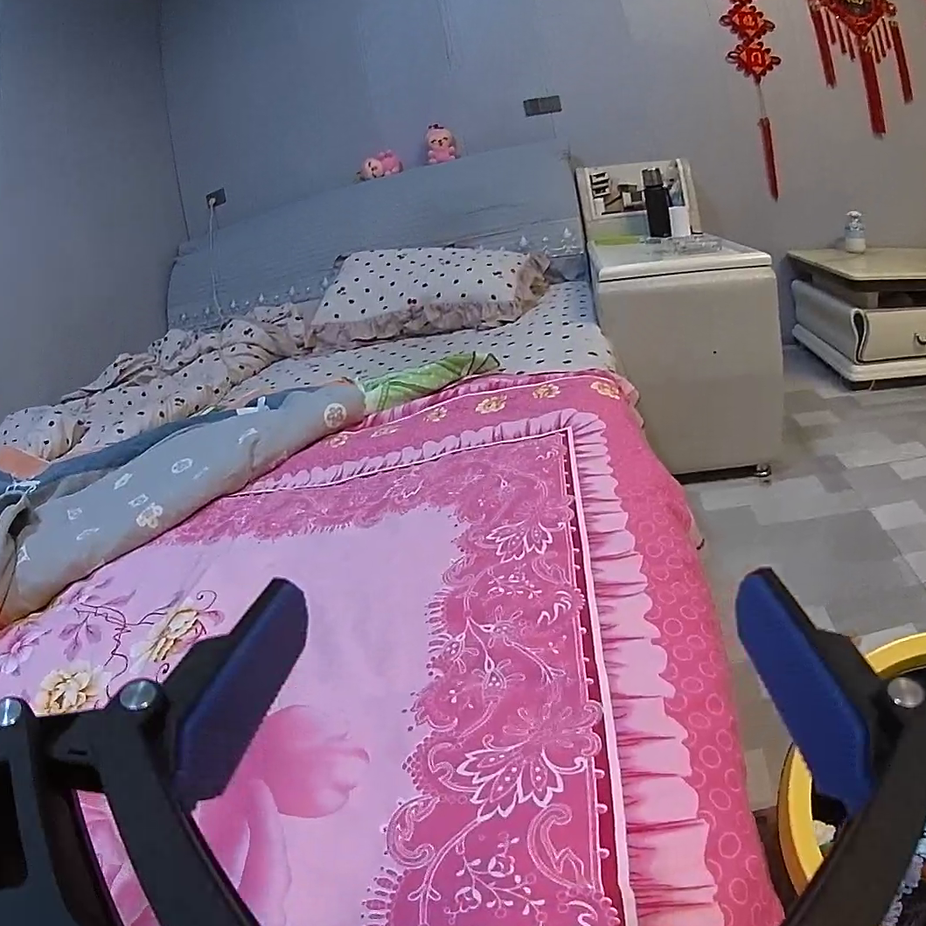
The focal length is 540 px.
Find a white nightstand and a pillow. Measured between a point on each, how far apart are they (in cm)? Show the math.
White nightstand: at (683, 351), depth ≈ 126.5 cm
Pillow: at (425, 286), depth ≈ 170.8 cm
Offset across the image ≈ 76.4 cm
Depth offset = 170.8 − 126.5 = 44.3 cm
Straight-line distance = √(offset across the image² + depth offset²) = √(76.4² + 44.3²) = 88.3 cm
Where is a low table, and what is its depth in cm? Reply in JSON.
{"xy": [923, 308], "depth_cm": 157.0}
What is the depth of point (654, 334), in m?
1.26
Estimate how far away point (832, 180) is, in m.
2.01
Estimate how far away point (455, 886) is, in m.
0.19
